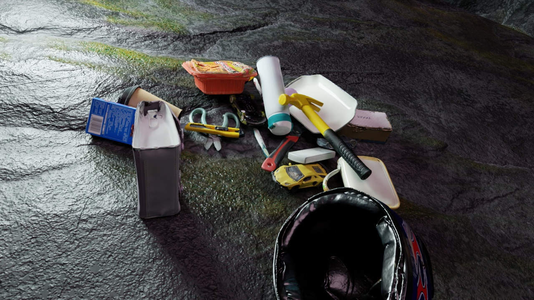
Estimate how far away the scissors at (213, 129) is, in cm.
100.5
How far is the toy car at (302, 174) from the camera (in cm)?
91.6
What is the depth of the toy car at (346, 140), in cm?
104.6
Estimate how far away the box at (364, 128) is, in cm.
112.9
